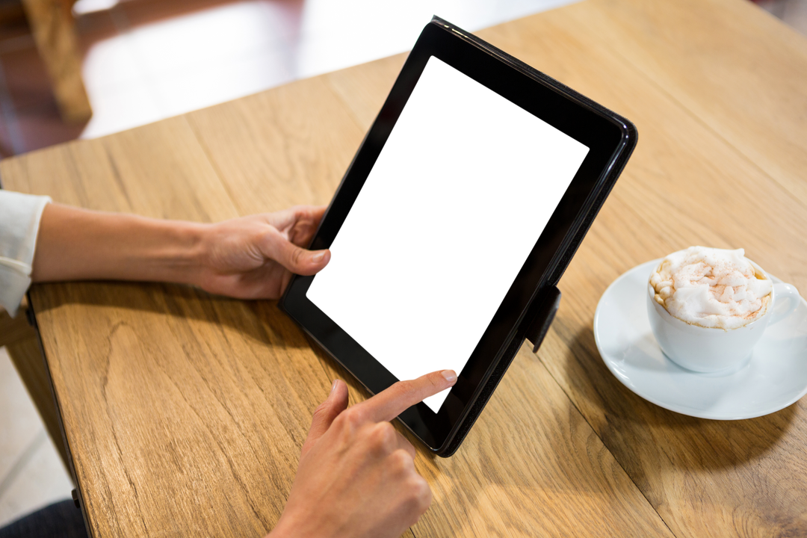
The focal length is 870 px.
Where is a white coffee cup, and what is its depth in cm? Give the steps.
Position in the image: (715, 338)
Edges: (658, 344), (794, 310)
Size in pixels = √((794 − 658)² + (344 − 310)²) = 140 px
Actual size ≈ 9.3 cm
Depth = focal length × actual size ÷ size in pixels = 870 × 9.3 ÷ 140 = 57.8 cm
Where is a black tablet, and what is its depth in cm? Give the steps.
Position in the image: (456, 224)
Edges: (376, 392), (527, 66)
Size in pixels = √((527 − 376)² + (392 − 66)²) = 359 px
Actual size ≈ 24.0 cm
Depth = focal length × actual size ÷ size in pixels = 870 × 24.0 ÷ 359 = 58.2 cm
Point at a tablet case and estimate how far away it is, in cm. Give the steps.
Position in the image: (543, 291)
Edges: (430, 449), (575, 94)
Size in pixels = √((575 − 430)² + (449 − 94)²) = 383 px
Actual size ≈ 24.3 cm
Depth = focal length × actual size ÷ size in pixels = 870 × 24.3 ÷ 383 = 55.2 cm
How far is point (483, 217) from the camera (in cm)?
57.0
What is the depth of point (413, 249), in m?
0.599
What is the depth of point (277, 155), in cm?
79.5
